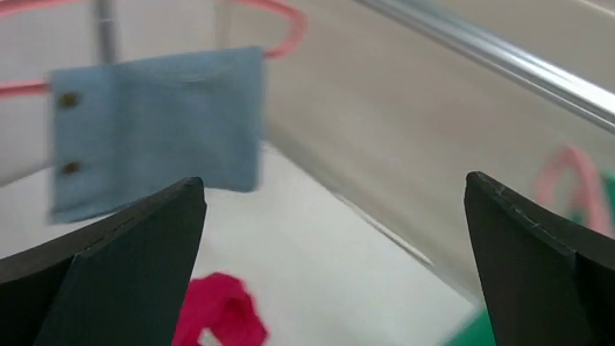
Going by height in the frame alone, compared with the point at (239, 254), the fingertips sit higher.
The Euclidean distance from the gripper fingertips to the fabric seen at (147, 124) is 42.5cm.
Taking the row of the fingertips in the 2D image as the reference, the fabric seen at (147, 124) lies above it.
